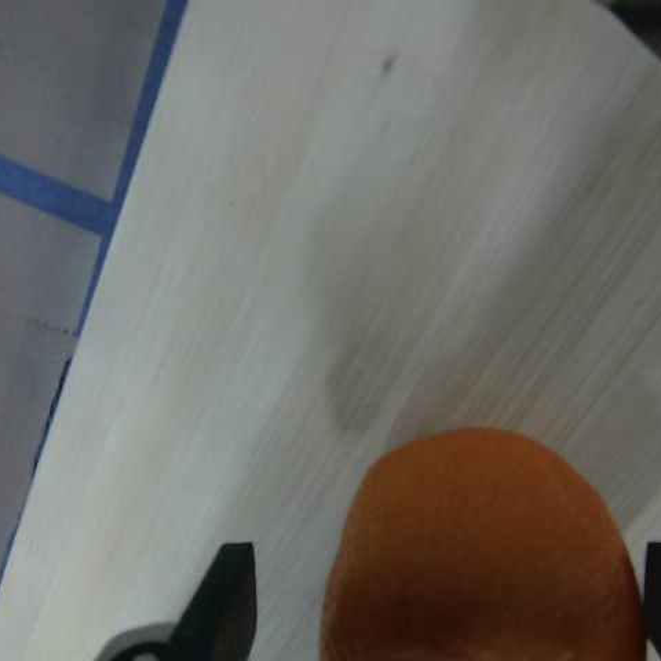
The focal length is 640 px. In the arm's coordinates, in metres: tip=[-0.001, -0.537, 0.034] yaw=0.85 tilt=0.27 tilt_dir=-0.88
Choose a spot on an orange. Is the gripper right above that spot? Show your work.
Orange: pixel (481, 551)
Where the gripper would land: (442, 501)
Gap right in the picture: about 0.007 m
Gap up in the picture: about 0.027 m (measured in the arm's xy plane; from this camera angle, the point appears below the landing spot)
Picture right, in the arm's axes = (cos(yaw), sin(yaw)) = (cos(0.85), sin(0.85)) = (0.660, 0.751)
Picture up, in the arm's axes = (-sin(yaw), cos(yaw)) = (-0.751, 0.660)
Move = gap right * picture right + gap up * picture up = 0.007 * (0.660, 0.751) + 0.027 * (-0.751, 0.660) = (-0.016, 0.023) m
New position = tip + move = (-0.001, -0.537) + (-0.016, 0.023) = (-0.017, -0.514) m
Distance to move = sqrt((-0.016)^2 + 0.023^2) = 0.028 m
Lined up (within 0.02 m)? 0.028 >= 0.02, so no
